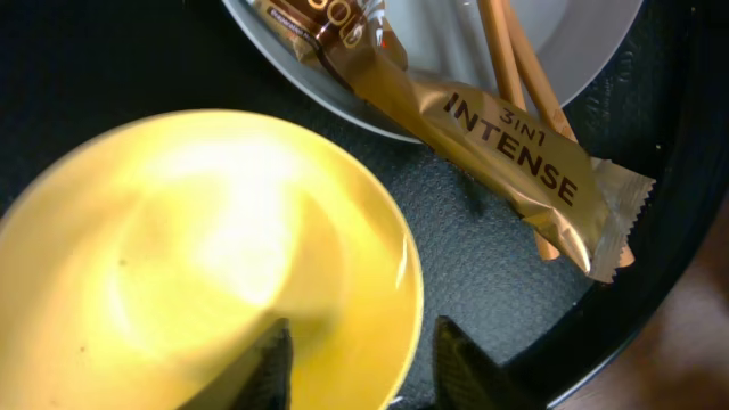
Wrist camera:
Prompt: Is the round black tray seen at (91, 68) located right or left of the gripper in the camera view?
Response: Left

Prompt: For the brown-and-gold foil wrapper seen at (501, 154) and the pale round plate seen at (456, 34), which is farther from the gripper's fingertips?
Response: The pale round plate

Prompt: With respect to the image's vertical axis, is the brown-and-gold foil wrapper seen at (501, 154) displaced down or up from the round black tray seen at (91, 68)?
Response: Down

